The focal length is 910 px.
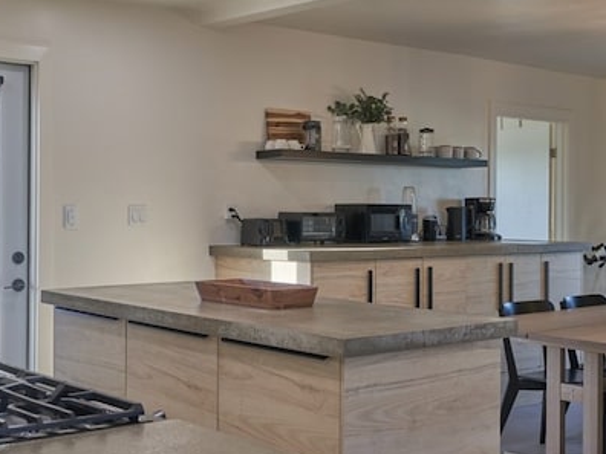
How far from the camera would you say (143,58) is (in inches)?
204

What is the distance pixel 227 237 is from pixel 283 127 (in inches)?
31.0

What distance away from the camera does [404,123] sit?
6.30 m

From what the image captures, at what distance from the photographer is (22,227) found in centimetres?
488

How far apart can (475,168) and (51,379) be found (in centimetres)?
552

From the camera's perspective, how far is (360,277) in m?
5.21

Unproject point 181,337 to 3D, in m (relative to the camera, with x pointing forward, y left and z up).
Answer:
(2.89, 0.38, -0.35)

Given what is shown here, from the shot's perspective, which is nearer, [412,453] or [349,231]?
[412,453]

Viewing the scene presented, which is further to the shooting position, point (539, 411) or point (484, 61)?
point (484, 61)

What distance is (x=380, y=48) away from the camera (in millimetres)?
6314

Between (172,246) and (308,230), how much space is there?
84 cm

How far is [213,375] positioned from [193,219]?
2760 millimetres

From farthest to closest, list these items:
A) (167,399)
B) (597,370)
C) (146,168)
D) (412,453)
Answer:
(146,168), (597,370), (167,399), (412,453)

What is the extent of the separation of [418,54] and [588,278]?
264cm

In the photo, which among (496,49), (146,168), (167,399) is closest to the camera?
(167,399)

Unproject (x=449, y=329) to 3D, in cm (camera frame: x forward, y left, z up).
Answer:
(235, -38, -27)

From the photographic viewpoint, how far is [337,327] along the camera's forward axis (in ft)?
7.72

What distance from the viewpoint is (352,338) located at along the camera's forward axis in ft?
7.15

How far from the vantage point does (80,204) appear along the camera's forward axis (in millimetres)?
4988

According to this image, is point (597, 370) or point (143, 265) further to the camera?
point (143, 265)

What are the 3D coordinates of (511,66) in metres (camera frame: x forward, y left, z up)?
(7.16, -1.68, 1.29)

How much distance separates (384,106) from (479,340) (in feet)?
12.7

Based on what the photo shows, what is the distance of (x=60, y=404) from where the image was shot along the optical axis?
62.6 inches
